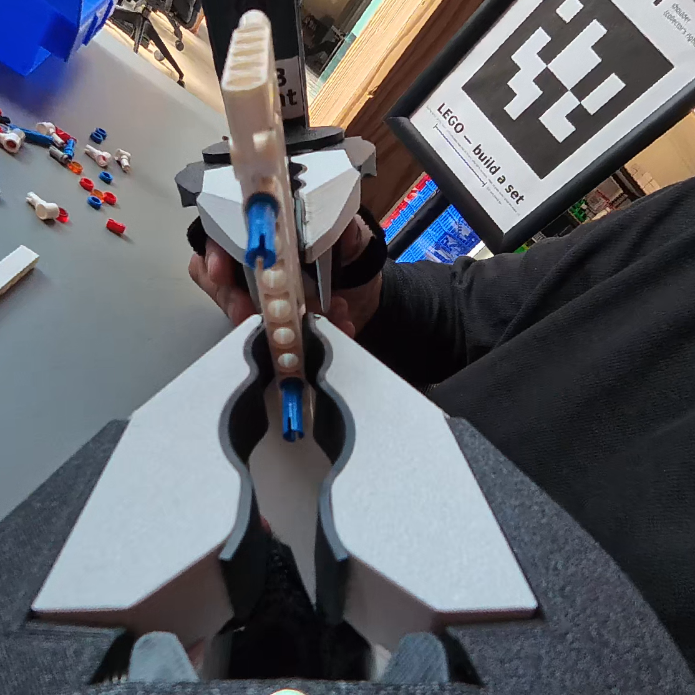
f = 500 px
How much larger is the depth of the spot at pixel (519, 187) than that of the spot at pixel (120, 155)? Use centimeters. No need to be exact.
31 cm

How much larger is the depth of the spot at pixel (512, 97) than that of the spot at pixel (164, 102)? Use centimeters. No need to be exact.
15 cm

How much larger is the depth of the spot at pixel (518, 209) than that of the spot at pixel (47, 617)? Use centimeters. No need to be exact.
59 cm

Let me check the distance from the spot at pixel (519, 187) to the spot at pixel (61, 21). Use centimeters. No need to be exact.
51 cm

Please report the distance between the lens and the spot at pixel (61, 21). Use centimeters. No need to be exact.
30 cm

